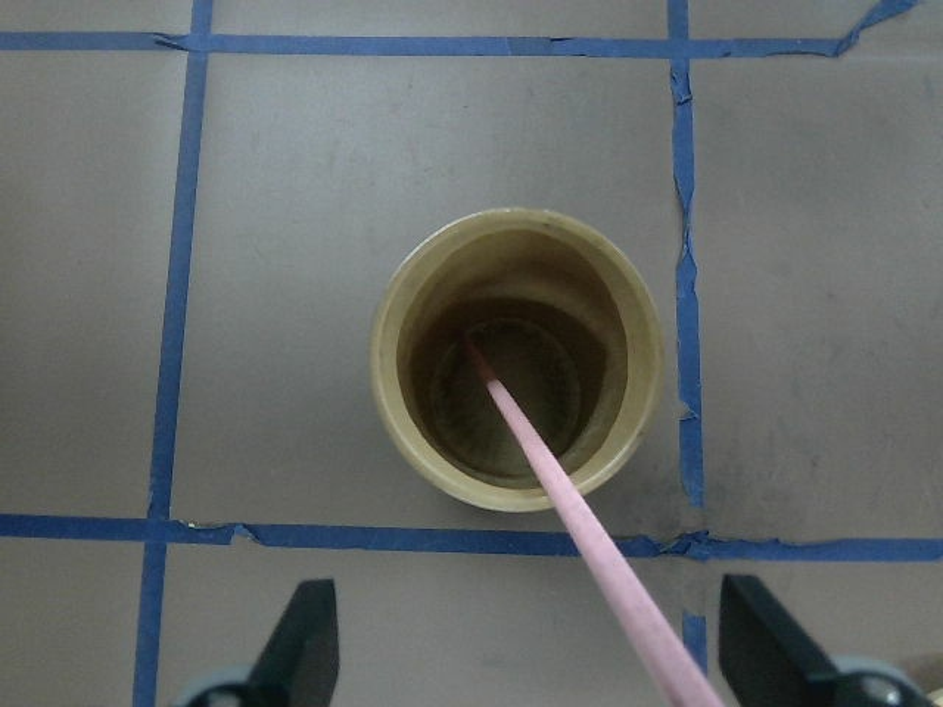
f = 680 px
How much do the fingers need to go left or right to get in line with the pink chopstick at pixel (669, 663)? 22 mm right
